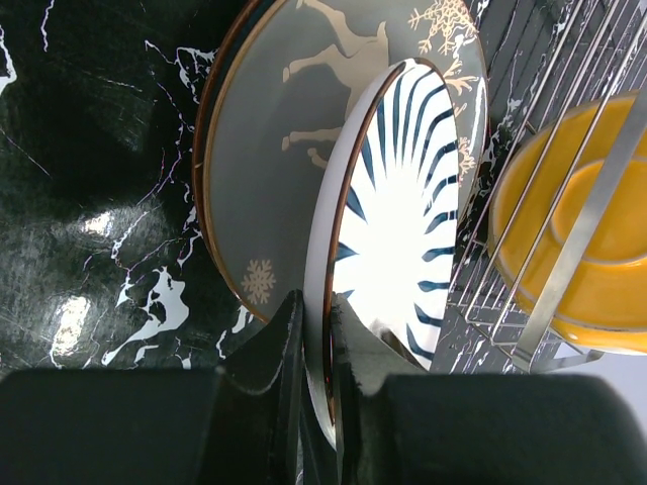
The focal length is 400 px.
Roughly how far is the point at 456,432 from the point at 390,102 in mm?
165

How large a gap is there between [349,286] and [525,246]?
20.1 cm

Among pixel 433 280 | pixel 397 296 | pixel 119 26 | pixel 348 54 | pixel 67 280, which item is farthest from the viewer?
pixel 433 280

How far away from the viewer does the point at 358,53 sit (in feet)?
0.665

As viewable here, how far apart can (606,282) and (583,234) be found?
3.6 cm

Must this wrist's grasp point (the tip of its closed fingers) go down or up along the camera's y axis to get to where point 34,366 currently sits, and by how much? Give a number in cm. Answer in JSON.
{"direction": "down", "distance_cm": 3.6}

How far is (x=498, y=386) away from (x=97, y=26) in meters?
0.181

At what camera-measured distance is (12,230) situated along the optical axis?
156 millimetres

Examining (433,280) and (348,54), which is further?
(433,280)

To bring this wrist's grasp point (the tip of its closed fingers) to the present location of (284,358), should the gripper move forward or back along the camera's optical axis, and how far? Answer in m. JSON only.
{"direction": "back", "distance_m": 0.059}

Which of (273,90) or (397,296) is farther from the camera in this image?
(397,296)

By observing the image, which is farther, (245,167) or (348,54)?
(348,54)

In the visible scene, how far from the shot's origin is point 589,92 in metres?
0.451

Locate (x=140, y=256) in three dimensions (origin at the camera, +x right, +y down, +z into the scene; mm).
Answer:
(-91, 5, 193)

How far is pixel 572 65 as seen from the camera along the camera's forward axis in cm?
40.1

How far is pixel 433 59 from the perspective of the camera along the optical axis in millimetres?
236

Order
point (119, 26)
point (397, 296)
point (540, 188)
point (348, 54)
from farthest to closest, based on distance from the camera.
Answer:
point (540, 188) > point (397, 296) > point (348, 54) > point (119, 26)

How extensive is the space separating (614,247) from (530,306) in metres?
0.069

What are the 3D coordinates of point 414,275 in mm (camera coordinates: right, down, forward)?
(59, 19, 258)

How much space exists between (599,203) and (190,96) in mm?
270

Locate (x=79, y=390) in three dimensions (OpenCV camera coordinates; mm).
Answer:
(-21, 12, 33)

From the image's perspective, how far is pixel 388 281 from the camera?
0.224 m

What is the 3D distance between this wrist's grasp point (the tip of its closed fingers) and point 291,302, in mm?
28

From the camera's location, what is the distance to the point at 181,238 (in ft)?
0.666

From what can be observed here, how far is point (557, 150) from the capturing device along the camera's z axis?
0.304 meters

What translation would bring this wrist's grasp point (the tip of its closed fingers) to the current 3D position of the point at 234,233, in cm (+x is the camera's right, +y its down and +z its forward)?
(-4.0, -2.5, 3.5)

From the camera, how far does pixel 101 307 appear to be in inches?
7.47
